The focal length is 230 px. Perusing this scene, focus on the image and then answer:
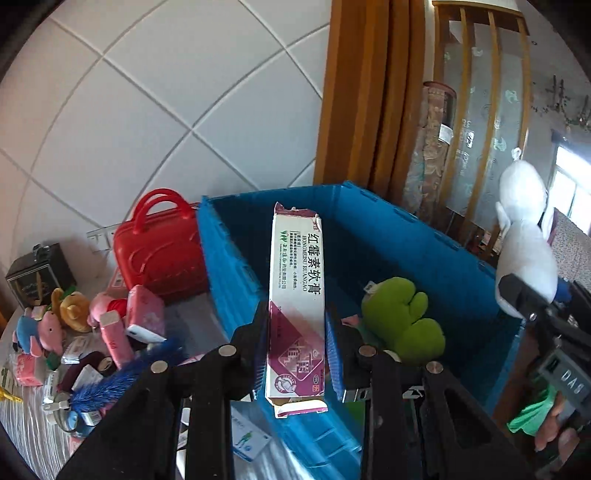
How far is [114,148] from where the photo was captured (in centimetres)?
45.1

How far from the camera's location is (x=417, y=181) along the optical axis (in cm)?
98.3

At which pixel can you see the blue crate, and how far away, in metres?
[425, 236], 0.416 metres

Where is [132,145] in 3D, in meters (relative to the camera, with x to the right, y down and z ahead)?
(-0.466, -0.302, 0.480)

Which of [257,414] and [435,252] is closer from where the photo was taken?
[257,414]

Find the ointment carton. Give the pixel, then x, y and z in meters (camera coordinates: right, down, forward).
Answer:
(297, 295), at (0.002, 0.022, 0.110)

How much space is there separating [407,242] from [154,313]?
0.581 meters

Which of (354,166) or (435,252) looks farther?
(354,166)

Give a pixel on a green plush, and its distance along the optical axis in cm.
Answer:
(403, 321), 38.4 cm

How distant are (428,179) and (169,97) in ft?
3.918

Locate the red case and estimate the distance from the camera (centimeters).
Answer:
[159, 251], 46.1 centimeters

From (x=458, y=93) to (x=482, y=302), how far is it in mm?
1319

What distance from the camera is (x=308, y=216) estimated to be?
0.129m

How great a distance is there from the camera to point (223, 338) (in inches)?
18.94

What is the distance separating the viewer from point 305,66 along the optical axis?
0.599 meters

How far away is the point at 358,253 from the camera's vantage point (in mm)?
596

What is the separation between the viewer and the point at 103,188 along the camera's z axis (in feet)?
1.596

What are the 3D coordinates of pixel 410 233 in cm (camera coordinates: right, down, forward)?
(25.1, -3.7, 44.7)

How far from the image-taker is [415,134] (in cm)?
84.4

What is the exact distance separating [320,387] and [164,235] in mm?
491

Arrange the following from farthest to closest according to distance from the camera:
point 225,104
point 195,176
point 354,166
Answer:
1. point 354,166
2. point 195,176
3. point 225,104
